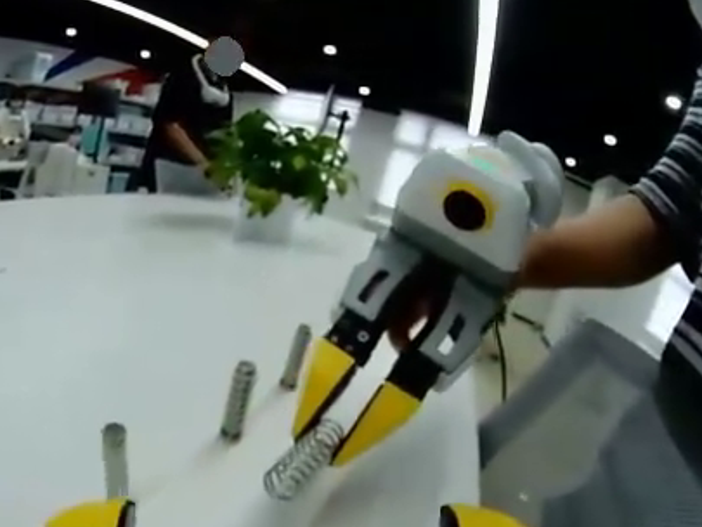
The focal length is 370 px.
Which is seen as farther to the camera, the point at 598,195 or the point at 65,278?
the point at 598,195

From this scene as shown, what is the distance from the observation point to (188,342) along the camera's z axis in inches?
12.61

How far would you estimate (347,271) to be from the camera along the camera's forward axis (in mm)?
840

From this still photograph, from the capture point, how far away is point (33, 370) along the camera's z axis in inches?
7.64

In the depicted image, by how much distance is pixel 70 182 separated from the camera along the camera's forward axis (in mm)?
2100

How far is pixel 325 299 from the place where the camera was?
0.586 metres

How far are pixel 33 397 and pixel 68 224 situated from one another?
2.022 feet

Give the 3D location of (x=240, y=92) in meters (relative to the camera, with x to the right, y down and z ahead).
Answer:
(-1.482, -2.552, 4.780)

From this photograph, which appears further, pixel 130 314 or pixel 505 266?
pixel 130 314

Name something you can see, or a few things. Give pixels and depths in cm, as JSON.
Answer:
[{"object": "potted plant", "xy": [276, 167], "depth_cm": 87.1}]

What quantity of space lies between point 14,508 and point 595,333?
46.2 cm

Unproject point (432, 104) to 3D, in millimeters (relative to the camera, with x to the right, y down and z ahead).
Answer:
(1097, -2089, 4411)

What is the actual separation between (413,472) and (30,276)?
488 mm

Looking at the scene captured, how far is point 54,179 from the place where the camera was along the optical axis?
1952 mm

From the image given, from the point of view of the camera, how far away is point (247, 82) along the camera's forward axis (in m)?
4.738

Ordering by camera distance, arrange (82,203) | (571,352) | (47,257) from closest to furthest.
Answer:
(571,352)
(47,257)
(82,203)

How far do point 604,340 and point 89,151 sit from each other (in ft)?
13.185

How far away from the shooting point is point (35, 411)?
15.9 cm
